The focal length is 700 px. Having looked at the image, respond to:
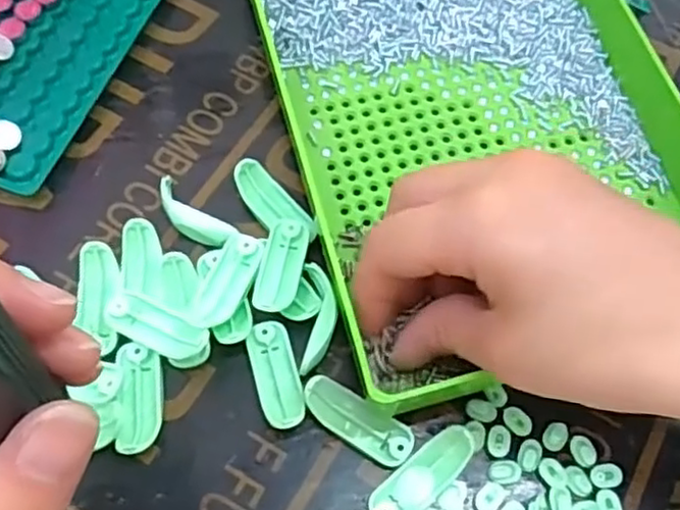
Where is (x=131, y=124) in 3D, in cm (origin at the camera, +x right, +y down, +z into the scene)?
(-9.0, -5.6, 30.5)

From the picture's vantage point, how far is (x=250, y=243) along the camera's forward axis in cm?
26.5

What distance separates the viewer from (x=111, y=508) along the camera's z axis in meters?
0.238

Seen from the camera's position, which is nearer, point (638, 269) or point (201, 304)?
point (638, 269)

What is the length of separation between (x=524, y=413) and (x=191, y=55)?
0.697 feet

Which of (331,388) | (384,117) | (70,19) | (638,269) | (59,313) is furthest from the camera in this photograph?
(70,19)

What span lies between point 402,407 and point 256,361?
55mm

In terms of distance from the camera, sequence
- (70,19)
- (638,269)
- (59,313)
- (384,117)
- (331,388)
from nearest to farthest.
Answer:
1. (59,313)
2. (638,269)
3. (331,388)
4. (384,117)
5. (70,19)

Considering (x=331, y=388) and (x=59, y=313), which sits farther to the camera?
(x=331, y=388)

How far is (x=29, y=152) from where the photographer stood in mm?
294

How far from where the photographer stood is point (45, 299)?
147 millimetres

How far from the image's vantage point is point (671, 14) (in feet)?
1.082

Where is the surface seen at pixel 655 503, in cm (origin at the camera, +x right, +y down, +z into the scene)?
(10.9, 8.6, 23.7)

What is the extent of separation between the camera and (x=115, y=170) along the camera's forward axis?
0.295 metres

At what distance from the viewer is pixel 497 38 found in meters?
0.301

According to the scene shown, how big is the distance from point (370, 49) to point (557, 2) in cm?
8.6

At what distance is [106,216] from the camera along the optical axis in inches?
11.24

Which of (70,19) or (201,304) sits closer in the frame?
(201,304)

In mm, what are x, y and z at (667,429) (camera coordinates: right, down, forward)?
(118, 63, 246)

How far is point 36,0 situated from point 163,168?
0.106m

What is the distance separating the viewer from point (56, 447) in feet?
0.437

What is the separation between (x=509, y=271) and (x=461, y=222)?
1.9 cm

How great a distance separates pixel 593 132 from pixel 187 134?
0.171 metres
